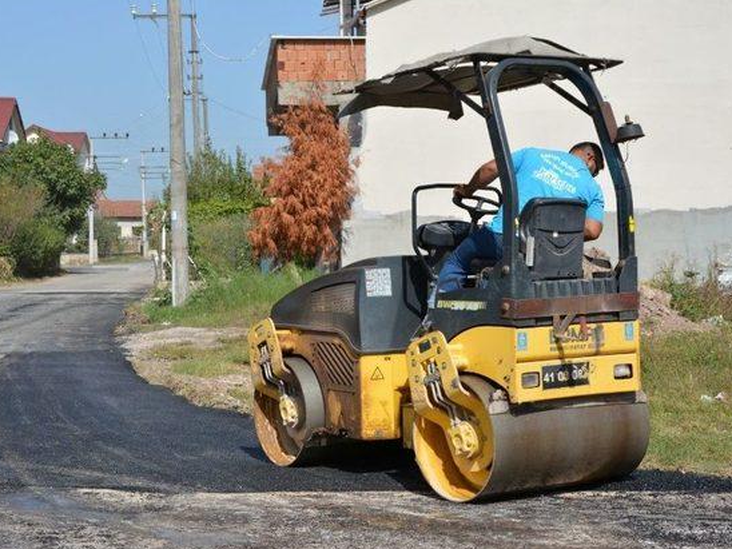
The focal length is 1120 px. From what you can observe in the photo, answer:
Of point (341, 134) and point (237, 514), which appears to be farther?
point (341, 134)

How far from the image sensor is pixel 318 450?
7.54 meters

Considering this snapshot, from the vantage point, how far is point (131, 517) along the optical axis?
5.84 m

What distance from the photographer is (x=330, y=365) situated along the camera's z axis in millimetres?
7123

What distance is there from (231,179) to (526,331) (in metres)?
28.1

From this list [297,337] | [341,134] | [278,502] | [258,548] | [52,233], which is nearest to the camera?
[258,548]

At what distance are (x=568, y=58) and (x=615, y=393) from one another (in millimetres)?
1926

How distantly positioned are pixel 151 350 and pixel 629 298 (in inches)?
419

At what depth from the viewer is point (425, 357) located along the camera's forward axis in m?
6.21

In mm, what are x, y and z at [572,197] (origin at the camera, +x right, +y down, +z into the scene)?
(1177, -442, 6408)

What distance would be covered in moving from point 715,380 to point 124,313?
50.9ft

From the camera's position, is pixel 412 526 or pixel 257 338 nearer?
pixel 412 526

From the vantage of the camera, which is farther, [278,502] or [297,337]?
[297,337]

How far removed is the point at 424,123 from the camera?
21.0 meters

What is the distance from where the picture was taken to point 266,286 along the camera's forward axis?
68.8ft

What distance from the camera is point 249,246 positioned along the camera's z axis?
2544 centimetres

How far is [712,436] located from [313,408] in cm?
347

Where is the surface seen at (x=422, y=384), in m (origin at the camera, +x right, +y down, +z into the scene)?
(0.31, 0.61, 6.21)

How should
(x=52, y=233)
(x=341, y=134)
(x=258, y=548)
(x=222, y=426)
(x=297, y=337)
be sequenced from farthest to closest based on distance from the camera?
(x=52, y=233) > (x=341, y=134) > (x=222, y=426) > (x=297, y=337) > (x=258, y=548)

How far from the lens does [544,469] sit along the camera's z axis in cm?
605

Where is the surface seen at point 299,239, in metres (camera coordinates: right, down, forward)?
(-1.25, -0.66, 21.16)

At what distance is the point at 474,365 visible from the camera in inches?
238

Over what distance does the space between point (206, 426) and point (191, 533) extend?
4042 millimetres
